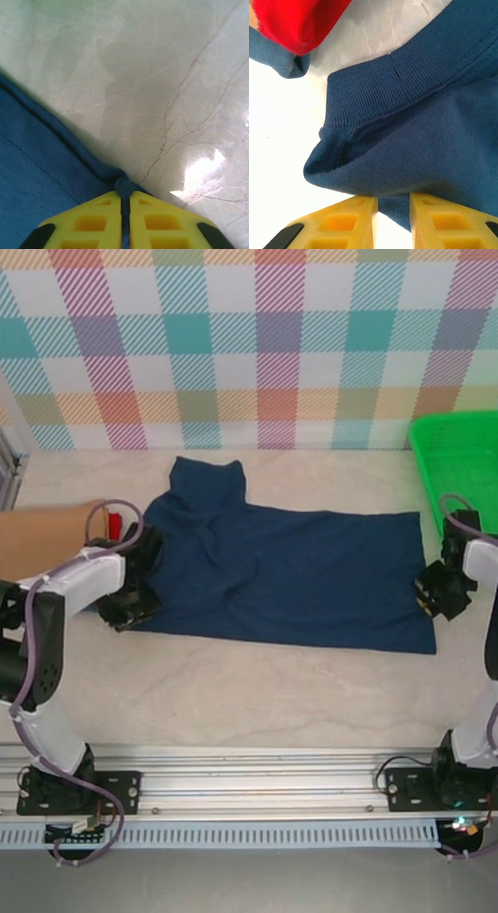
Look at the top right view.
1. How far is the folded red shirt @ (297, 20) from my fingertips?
79 mm
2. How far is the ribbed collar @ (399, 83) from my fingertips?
53 mm
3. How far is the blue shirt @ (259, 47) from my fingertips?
80 mm
